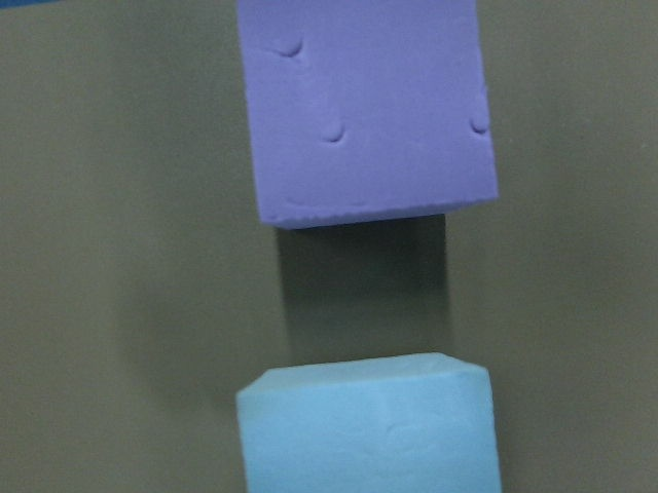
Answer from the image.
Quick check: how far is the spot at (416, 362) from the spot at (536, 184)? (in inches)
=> Around 3.3 inches
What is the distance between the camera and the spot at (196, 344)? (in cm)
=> Around 18.2 centimeters
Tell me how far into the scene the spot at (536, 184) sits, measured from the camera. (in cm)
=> Around 17.9 centimeters
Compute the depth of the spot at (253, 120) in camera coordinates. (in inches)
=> Around 4.7 inches
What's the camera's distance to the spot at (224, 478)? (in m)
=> Around 0.182 meters
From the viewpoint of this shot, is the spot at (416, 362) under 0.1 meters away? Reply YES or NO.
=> NO
